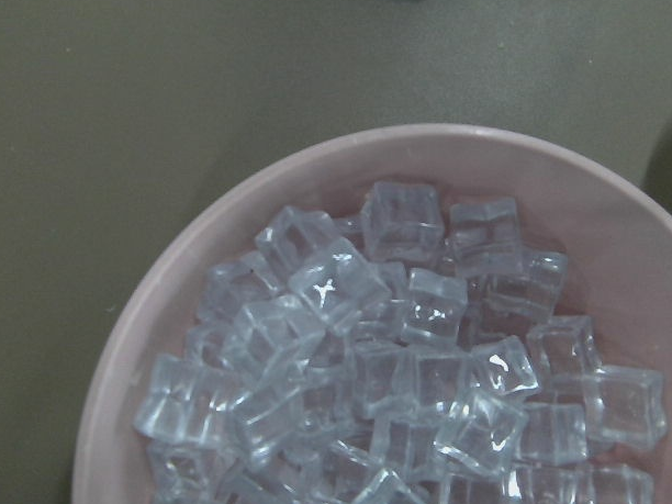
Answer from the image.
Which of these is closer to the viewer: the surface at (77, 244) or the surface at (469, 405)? Between the surface at (469, 405) and the surface at (77, 244), the nearer to the camera turns out to be the surface at (469, 405).
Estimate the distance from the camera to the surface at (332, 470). The scene depth at the surface at (332, 470) is 0.186 m.
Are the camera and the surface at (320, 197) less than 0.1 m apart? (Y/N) N.
